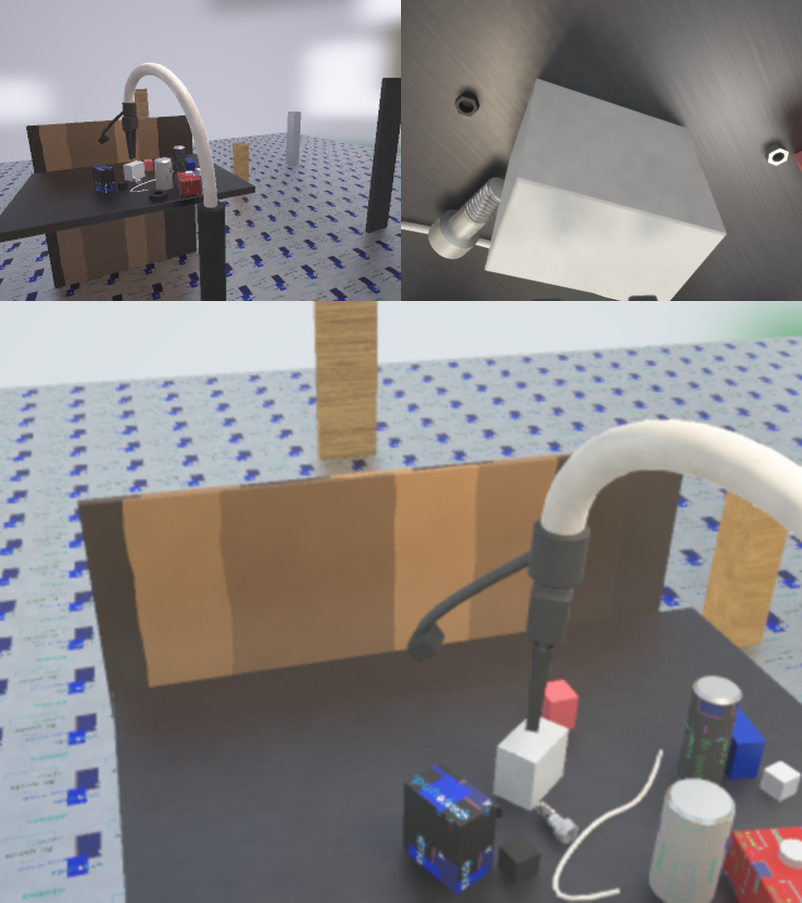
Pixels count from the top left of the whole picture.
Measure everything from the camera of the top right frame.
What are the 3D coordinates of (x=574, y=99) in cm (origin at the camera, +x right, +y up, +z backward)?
(-1.2, 2.3, -18.3)

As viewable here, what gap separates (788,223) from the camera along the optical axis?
0.251 meters

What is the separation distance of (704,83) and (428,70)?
12.6 centimetres

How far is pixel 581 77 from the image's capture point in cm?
18.6

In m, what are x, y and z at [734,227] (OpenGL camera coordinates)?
(0.082, -0.047, -0.251)

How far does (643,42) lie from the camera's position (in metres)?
0.178

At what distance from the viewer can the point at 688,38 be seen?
0.178m

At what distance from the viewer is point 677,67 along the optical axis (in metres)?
0.186

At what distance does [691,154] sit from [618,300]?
154 mm

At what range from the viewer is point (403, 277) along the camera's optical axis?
26.8 centimetres

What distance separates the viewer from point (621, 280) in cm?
16.1

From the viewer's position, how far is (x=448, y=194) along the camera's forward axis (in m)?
0.226
